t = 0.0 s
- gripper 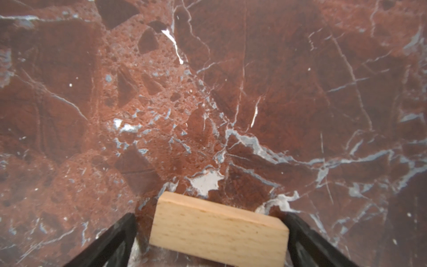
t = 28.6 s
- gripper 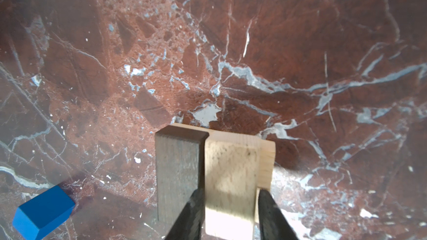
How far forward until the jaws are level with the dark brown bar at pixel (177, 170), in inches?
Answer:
0.4 inches
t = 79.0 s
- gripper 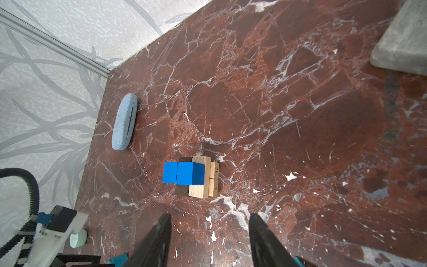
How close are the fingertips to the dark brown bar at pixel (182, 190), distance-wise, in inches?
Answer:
6.4 inches
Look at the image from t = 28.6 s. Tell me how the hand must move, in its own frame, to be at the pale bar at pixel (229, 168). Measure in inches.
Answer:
0.1 inches right; 0.7 inches up; 0.1 inches forward
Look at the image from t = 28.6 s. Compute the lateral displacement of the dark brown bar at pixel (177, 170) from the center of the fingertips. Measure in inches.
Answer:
1.2 inches left
